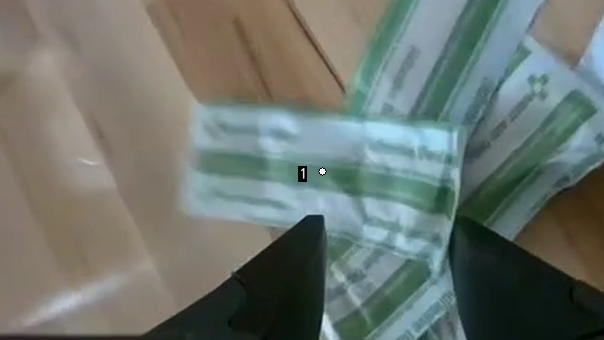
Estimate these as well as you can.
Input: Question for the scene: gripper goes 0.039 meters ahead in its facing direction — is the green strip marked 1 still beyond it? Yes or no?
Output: No
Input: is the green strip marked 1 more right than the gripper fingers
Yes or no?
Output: No
